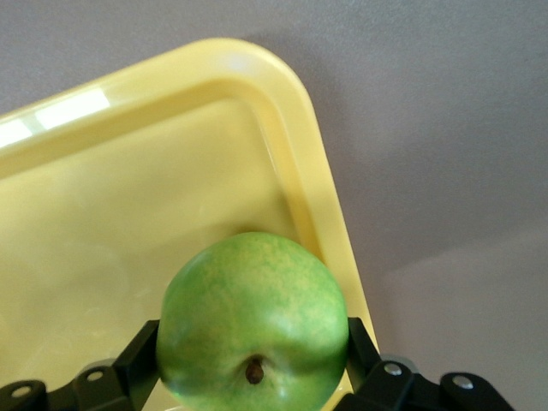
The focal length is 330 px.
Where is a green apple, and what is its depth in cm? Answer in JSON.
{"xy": [253, 329], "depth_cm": 11.3}
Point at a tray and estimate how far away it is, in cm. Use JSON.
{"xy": [189, 149], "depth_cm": 16.4}
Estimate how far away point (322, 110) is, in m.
0.16
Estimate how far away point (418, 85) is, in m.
0.16
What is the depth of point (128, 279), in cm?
19.6
